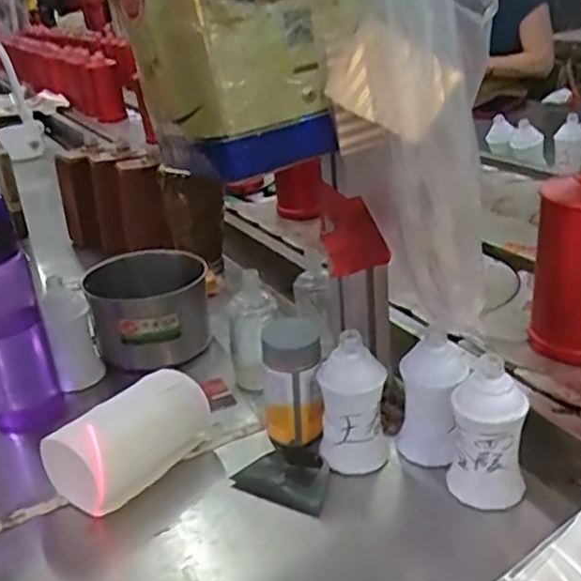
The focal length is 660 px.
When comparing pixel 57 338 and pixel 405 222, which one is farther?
pixel 57 338

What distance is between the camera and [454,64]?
0.445m

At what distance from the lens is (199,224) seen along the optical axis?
36.17 inches

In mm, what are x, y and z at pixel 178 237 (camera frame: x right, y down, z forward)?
(-150, -70, 892)

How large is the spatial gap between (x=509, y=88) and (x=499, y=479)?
5.771 feet

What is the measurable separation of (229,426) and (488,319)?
1.020 ft

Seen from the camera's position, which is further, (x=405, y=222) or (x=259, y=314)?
(x=259, y=314)

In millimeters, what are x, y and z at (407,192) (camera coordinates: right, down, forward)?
(82, -69, 466)

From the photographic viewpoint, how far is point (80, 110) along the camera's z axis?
1.957 meters

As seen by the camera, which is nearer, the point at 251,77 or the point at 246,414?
the point at 251,77

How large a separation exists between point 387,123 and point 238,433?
31.8 cm

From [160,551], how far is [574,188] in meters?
0.468

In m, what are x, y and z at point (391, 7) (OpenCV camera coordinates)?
(0.066, -0.184, 0.431)

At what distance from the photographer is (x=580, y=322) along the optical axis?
0.624 meters

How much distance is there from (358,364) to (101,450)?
22.2 cm

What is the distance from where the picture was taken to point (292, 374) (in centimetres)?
56.0

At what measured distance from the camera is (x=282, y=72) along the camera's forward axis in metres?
0.436

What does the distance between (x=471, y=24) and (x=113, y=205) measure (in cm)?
70.0

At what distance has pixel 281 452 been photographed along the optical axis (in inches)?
22.72

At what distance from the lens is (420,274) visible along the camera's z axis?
0.472 m

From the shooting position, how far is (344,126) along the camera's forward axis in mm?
468

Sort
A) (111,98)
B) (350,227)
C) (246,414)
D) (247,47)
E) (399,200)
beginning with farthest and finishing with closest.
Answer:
1. (111,98)
2. (246,414)
3. (350,227)
4. (399,200)
5. (247,47)

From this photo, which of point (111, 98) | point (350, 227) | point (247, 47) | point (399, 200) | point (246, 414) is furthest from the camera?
point (111, 98)
